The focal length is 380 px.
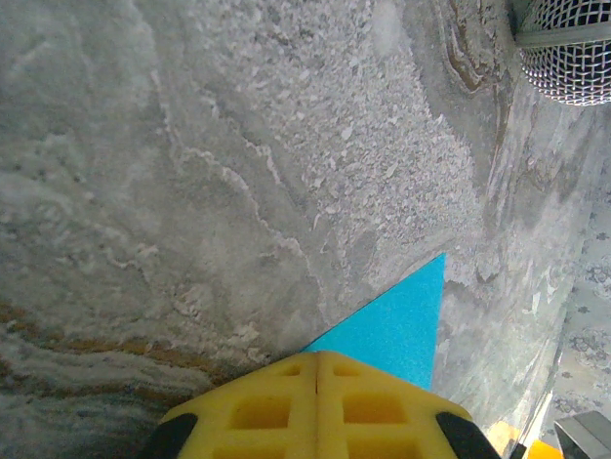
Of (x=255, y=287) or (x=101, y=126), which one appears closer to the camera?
(x=101, y=126)

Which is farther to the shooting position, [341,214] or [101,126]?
[341,214]

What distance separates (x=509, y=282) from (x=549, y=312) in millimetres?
213

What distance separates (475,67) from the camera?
0.129 meters

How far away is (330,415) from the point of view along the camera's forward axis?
0.063 metres

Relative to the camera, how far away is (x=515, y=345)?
293 mm

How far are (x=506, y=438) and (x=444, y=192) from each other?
34.8 centimetres

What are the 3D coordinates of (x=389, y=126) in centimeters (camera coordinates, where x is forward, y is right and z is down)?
(9.9, 2.2, -2.7)

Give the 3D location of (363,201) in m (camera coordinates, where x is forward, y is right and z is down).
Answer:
(0.098, 0.015, -0.007)

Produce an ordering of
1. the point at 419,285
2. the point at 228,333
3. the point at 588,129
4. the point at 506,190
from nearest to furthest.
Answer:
the point at 228,333
the point at 419,285
the point at 506,190
the point at 588,129

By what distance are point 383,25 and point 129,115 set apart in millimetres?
63

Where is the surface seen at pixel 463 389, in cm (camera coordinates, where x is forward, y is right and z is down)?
(20.9, 8.7, 8.8)

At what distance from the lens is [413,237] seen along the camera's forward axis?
0.402ft

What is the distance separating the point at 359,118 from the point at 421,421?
0.063 meters

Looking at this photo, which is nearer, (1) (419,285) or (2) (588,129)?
(1) (419,285)

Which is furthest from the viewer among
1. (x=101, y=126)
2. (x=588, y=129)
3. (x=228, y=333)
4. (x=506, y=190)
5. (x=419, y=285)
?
(x=588, y=129)

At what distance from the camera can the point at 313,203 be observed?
0.083 metres

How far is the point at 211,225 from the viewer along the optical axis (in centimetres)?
6.5

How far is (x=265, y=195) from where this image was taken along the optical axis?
73 millimetres

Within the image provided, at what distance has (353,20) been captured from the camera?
3.14 inches

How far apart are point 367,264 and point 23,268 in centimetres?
7.8

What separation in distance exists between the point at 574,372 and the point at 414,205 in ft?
2.161

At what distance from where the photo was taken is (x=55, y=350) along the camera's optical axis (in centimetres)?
5.1
